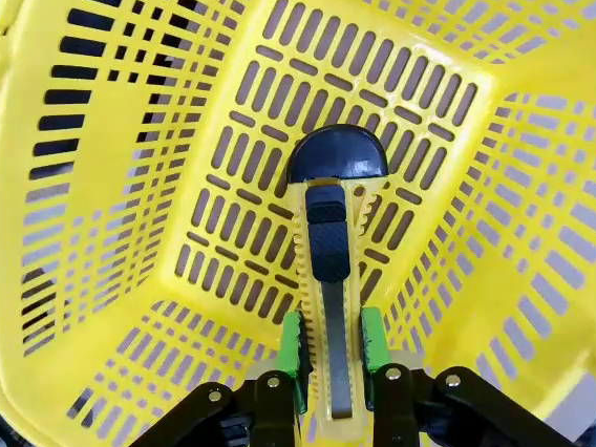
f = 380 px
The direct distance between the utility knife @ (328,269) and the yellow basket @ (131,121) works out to 14.4 cm.
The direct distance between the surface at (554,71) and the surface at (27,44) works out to 25.0 cm.
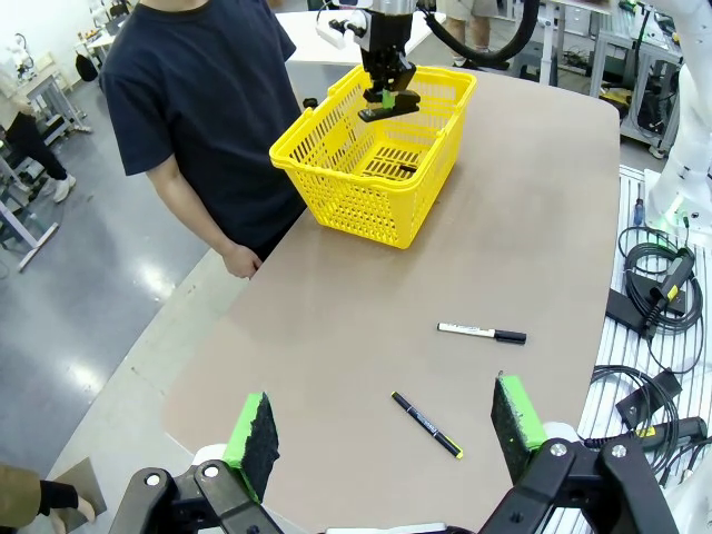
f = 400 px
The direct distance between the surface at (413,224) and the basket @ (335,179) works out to 15.7 cm.
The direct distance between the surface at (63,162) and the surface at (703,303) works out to 464.8 cm.
